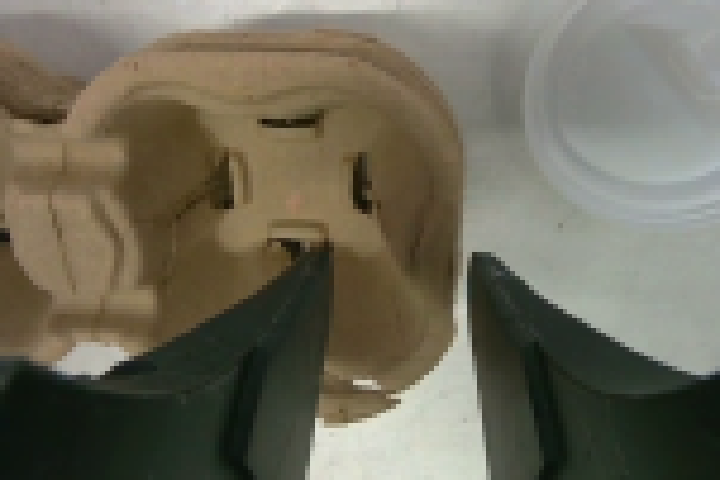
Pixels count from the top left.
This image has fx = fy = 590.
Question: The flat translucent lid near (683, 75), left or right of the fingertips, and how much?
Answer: 9.3 cm to the right

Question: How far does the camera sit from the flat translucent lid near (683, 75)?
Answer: 19.0 cm

